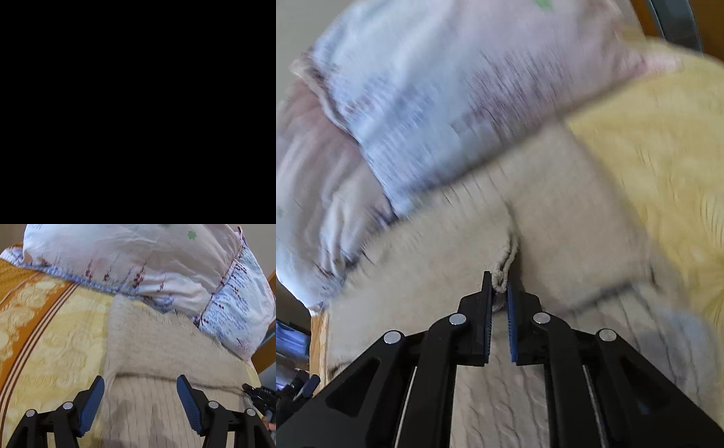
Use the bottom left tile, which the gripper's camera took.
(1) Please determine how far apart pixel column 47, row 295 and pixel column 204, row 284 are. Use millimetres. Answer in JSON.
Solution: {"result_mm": 373}
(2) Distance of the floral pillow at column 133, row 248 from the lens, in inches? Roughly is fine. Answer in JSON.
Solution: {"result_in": 9}
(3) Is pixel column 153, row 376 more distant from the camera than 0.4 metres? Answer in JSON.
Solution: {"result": false}
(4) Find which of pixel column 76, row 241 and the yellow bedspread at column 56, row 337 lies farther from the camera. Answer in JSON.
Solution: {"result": "pixel column 76, row 241"}
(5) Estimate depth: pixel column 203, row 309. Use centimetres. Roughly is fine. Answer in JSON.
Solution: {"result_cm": 37}
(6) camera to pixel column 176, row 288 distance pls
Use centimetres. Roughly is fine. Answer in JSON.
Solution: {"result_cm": 30}
